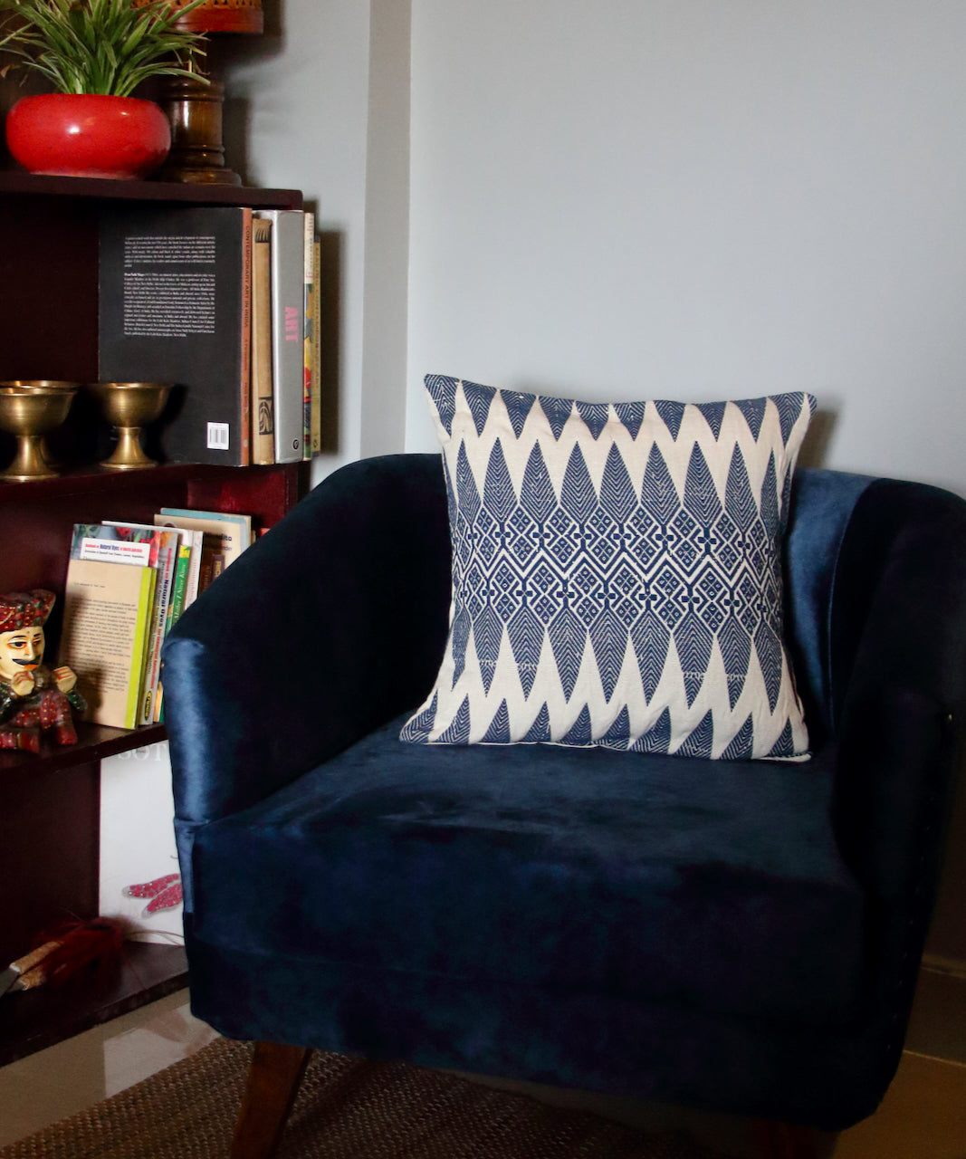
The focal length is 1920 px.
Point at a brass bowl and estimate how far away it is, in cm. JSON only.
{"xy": [129, 418], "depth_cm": 216.3}
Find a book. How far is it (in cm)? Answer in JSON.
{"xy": [182, 322], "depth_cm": 221.0}
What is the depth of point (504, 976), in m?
1.714
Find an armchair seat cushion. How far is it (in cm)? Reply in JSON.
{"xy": [549, 874], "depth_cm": 169.6}
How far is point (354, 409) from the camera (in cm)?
235.2
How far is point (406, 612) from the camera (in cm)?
207.6
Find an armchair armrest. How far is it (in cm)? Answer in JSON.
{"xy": [310, 636], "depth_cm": 190.7}
